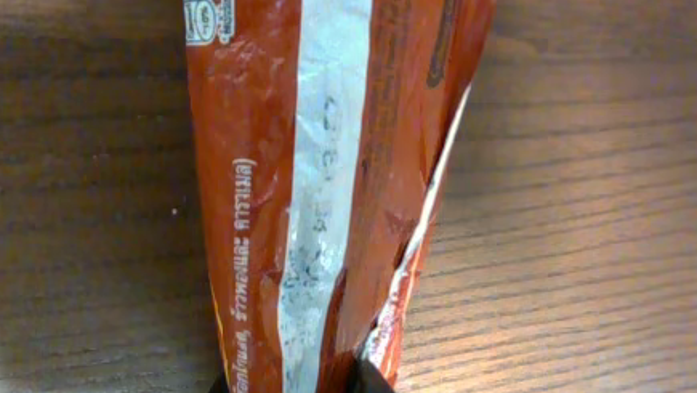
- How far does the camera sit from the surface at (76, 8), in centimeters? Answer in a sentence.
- The surface at (76, 8) appears at a camera distance of 7.0 centimeters.
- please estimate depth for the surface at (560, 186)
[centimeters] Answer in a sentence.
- From where the picture was taken, the surface at (560, 186) is about 11.2 centimeters away.
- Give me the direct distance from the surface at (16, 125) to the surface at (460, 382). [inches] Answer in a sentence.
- A string stretched from the surface at (16, 125) to the surface at (460, 382) would measure 3.9 inches.
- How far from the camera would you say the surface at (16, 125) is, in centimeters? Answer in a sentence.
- From the lens, the surface at (16, 125) is about 7.0 centimeters away.
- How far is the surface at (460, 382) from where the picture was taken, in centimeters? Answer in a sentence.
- The surface at (460, 382) is at a depth of 11.5 centimeters.
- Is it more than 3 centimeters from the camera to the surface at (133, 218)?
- yes
